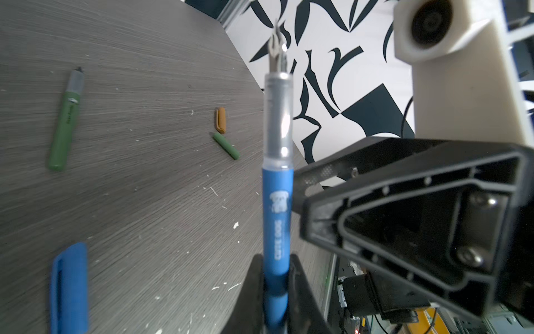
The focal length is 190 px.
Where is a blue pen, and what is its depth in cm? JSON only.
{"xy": [277, 100], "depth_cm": 5.8}
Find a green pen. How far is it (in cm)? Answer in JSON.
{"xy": [60, 147], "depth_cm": 16.7}
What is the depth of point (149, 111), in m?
0.26
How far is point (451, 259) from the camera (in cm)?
7.2
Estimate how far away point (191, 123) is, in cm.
30.9
